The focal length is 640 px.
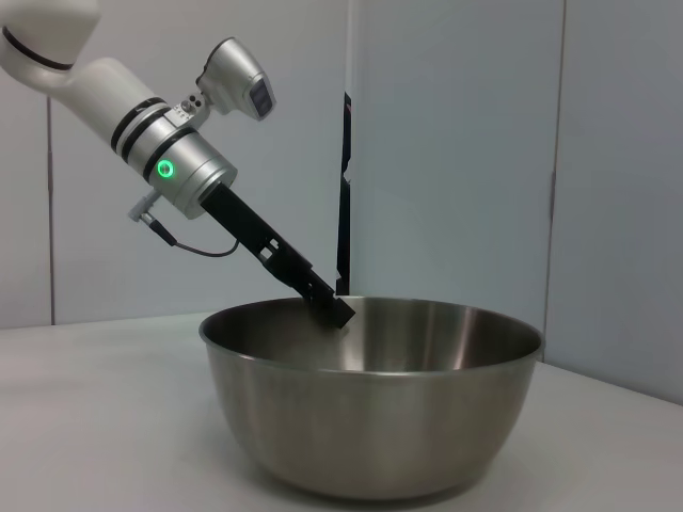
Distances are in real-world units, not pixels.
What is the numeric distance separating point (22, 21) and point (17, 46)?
20 millimetres

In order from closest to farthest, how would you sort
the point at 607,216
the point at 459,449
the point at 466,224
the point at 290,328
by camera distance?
the point at 459,449 < the point at 290,328 < the point at 607,216 < the point at 466,224

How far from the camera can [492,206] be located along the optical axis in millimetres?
738

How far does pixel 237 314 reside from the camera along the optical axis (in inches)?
18.48

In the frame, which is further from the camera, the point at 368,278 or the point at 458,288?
the point at 368,278

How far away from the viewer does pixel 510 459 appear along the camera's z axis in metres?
0.447

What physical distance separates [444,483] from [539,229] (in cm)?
38.5

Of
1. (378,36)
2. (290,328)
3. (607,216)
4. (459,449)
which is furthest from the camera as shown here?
(378,36)

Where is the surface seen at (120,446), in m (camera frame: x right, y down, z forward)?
(-0.156, 0.129, 0.444)

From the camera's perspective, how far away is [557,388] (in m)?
0.610

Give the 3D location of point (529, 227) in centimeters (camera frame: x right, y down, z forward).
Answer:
(19.4, -3.2, 69.4)

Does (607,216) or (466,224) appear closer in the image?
(607,216)

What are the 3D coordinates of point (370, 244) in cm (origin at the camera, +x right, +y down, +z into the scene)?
(3.3, -1.9, 96.2)

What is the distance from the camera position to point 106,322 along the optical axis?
0.820 metres

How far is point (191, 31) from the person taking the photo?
0.816m

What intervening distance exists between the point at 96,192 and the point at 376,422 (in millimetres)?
580

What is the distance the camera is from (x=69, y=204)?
0.773 m

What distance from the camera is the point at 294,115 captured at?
0.913 m

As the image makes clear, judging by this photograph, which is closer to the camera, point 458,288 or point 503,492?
point 503,492

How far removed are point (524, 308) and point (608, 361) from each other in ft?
0.364

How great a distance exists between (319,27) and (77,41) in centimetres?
49.4

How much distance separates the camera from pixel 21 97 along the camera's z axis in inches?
28.63

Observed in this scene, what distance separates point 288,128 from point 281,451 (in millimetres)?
628
